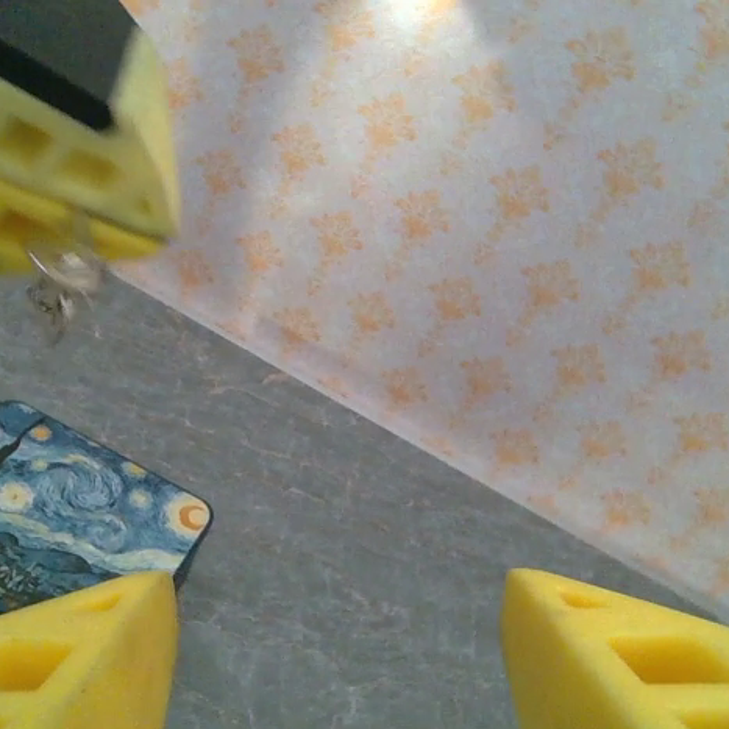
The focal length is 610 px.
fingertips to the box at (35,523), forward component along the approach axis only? approx. 22.4 cm
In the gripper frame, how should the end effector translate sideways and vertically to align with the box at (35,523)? left 18.6 cm, down 17.5 cm
